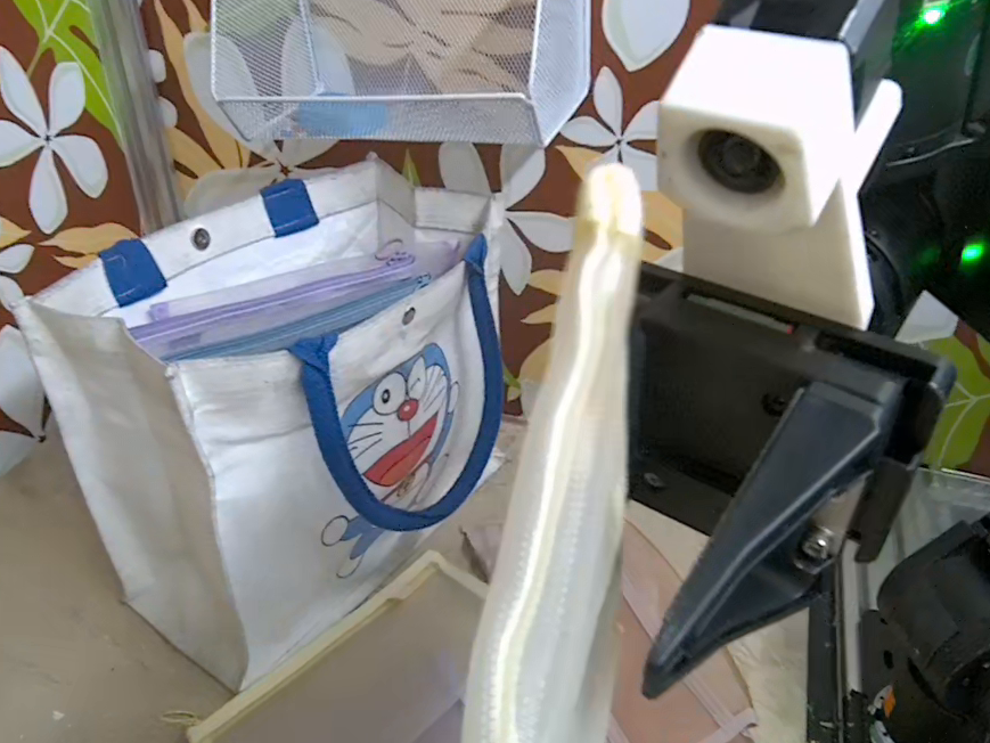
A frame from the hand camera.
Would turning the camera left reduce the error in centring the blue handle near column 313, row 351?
yes
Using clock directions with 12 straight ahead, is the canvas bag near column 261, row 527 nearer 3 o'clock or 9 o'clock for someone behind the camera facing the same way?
9 o'clock
